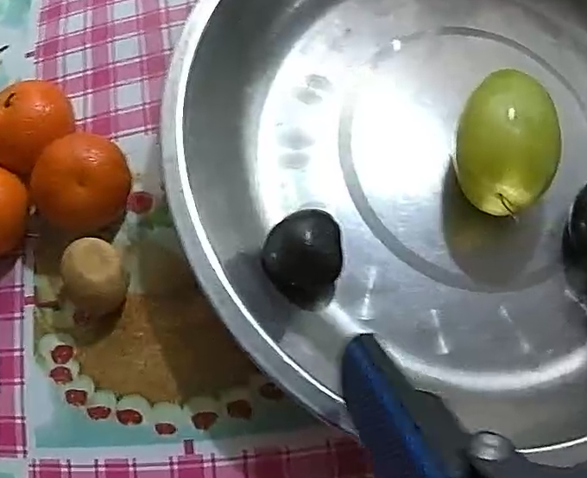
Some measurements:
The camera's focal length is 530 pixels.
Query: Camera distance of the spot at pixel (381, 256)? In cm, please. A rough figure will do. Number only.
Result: 19
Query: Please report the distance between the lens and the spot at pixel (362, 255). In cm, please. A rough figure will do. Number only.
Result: 19
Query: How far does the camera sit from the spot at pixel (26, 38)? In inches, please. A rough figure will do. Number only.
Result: 9
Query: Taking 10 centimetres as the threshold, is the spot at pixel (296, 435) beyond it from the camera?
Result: Yep
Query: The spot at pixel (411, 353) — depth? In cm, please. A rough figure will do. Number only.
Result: 17
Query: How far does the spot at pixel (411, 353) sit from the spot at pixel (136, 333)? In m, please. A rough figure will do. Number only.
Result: 0.10
